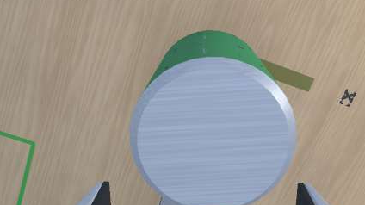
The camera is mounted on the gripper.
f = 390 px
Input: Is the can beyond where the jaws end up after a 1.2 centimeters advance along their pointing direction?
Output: Yes.
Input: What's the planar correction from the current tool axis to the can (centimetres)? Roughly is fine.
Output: 0 centimeters to the right, then 2 centimeters up.
